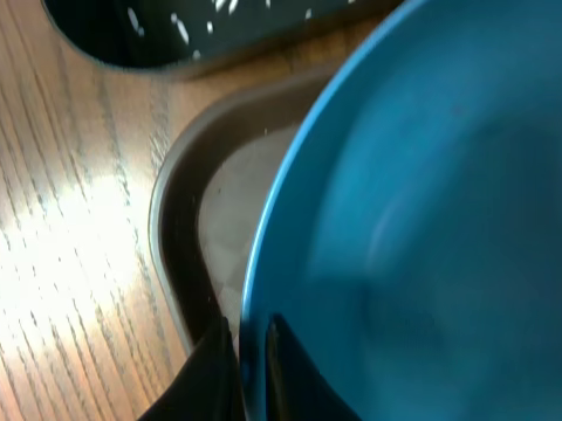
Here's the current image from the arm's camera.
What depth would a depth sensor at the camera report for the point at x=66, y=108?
13.0 cm

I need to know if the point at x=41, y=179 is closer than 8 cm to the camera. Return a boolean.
False

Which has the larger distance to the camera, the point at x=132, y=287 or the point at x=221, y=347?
The point at x=132, y=287

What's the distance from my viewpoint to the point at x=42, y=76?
12.9 cm

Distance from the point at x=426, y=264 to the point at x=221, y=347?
7.4 cm

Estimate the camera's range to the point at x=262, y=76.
13.3 cm

